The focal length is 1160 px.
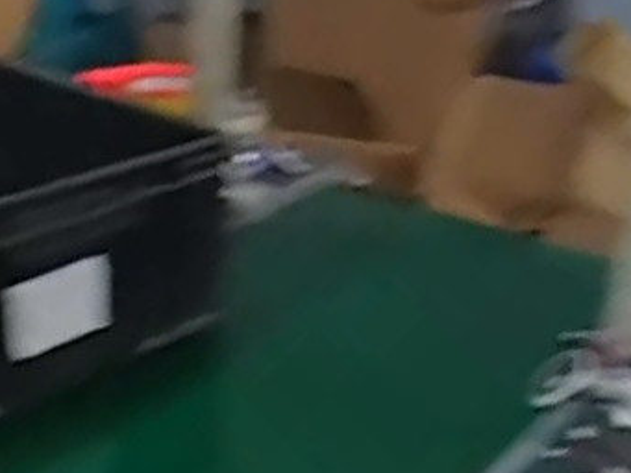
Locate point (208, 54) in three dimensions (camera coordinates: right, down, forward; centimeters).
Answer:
(-10.7, -18.0, 116.0)

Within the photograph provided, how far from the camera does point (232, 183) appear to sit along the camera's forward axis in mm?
1318

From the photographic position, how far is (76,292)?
870 millimetres

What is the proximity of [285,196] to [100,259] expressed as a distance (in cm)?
46.3

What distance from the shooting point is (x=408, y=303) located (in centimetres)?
123.6

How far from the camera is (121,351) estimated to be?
3.166 feet

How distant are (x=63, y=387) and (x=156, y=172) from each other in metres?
0.197

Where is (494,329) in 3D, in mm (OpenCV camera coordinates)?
(180, 94, 1175)

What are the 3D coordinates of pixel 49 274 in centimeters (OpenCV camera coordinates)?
(-19.4, 2.7, 83.7)

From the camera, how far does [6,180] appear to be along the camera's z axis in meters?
1.177

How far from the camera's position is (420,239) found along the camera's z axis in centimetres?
122.3

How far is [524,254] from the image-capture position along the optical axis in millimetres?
1148

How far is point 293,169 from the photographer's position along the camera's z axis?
135.1 centimetres

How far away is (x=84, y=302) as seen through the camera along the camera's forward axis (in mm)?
883

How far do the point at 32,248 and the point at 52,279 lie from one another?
0.045 meters
